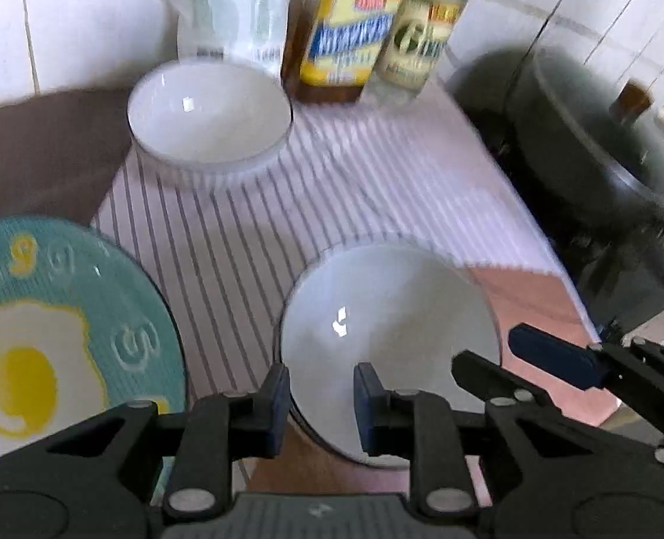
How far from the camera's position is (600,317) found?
50.3cm

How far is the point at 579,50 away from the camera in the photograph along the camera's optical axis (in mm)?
558

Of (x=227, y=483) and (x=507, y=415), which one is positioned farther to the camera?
(x=507, y=415)

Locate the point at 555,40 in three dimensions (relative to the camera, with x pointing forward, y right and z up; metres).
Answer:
(0.525, 0.334, 0.338)

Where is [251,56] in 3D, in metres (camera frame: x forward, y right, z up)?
(0.354, -0.070, 0.190)

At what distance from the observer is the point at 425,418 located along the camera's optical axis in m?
0.089

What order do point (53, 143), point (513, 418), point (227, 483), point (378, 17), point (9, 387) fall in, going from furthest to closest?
point (378, 17) > point (53, 143) > point (9, 387) > point (513, 418) > point (227, 483)

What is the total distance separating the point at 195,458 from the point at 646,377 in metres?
0.186

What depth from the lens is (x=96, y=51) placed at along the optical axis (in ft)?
1.082

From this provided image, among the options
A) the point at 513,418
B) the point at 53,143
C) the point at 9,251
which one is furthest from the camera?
the point at 53,143

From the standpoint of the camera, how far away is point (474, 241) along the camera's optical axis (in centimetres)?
39.0

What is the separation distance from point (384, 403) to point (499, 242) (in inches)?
13.01

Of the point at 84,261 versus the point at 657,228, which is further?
the point at 657,228

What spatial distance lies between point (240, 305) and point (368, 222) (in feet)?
0.430

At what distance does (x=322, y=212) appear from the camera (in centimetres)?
35.4

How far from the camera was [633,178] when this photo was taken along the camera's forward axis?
362 millimetres

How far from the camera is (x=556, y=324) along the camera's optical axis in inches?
14.66

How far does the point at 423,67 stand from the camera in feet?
1.364

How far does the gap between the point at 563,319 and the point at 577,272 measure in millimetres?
184

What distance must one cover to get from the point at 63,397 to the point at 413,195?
32.6 cm

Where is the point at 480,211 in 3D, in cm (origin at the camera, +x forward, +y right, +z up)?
(41.3, 14.6, 5.8)

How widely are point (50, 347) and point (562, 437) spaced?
0.257 metres

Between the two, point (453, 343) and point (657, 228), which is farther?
point (657, 228)
